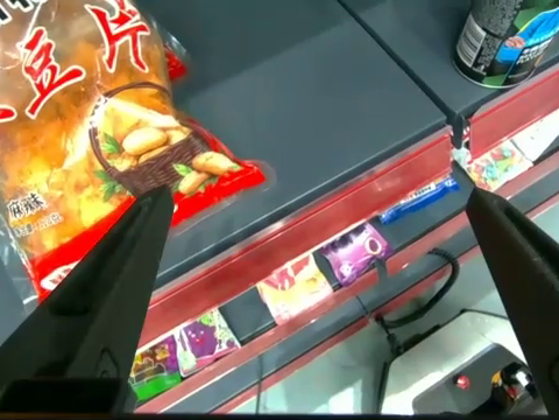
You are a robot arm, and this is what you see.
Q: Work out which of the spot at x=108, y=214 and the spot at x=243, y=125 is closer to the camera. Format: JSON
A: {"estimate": "spot at x=108, y=214"}
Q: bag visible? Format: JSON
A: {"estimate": true}
